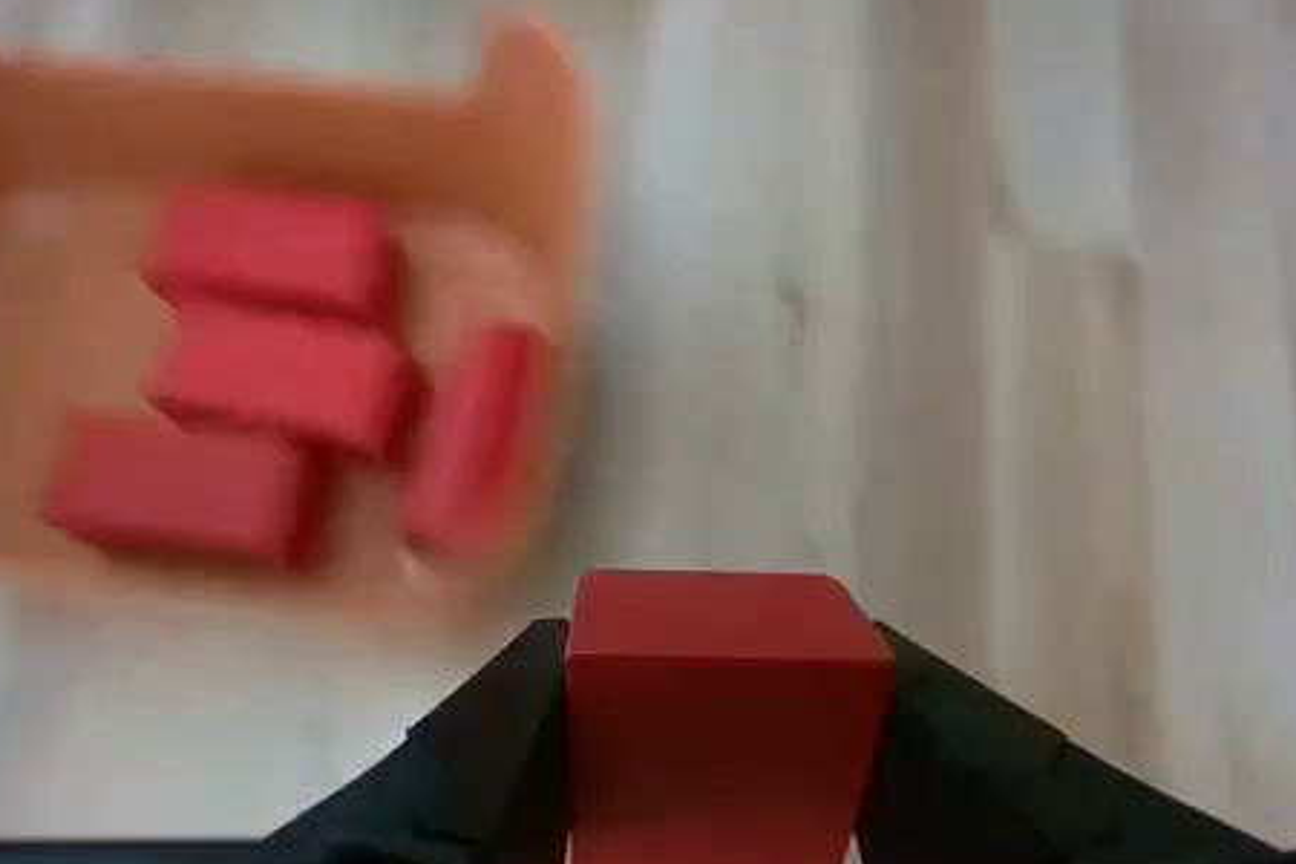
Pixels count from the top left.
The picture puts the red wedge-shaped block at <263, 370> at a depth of 0.229 m.
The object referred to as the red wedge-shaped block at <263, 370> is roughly 0.060 m long.
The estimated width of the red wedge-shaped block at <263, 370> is 0.030 m.
